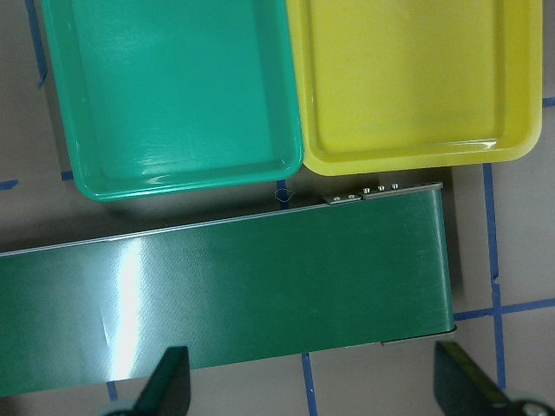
I want to know how far point column 391, row 105 is from the camera. In millimetres, please. Answer in JSON.
Answer:
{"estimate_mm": 451}
Calculate the distance from point column 297, row 289 to point column 311, row 13. In millimetres, please. Answer in JSON.
Answer:
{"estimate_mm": 294}
how far between point column 29, row 87 and point column 449, row 165
In millimetres, please. Answer in JSON.
Answer:
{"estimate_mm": 469}
how far away is point column 449, row 165 from the camera in this shot
In millimetres, please. Answer in JSON.
Answer:
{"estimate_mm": 433}
